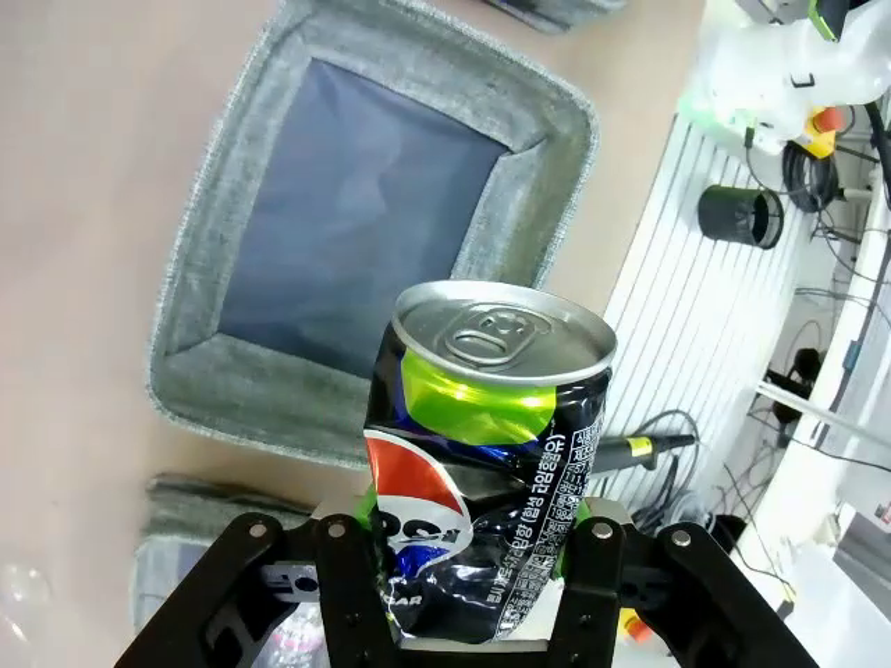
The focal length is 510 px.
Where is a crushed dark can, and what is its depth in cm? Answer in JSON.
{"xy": [490, 382], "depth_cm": 9.5}
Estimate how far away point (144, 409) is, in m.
0.333
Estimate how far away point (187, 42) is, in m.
0.278
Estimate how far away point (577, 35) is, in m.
0.370
